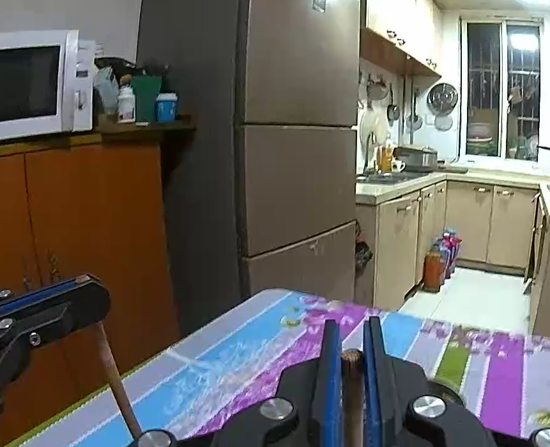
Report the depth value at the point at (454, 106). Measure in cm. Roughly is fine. approx. 314 centimeters
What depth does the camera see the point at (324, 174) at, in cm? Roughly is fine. approx. 125 centimeters
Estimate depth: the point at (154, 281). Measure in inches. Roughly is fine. approx. 44 inches
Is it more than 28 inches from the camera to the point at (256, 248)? yes
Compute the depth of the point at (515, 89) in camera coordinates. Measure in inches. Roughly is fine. approx. 114 inches
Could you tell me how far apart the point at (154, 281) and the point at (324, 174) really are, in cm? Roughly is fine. approx. 63 centimeters
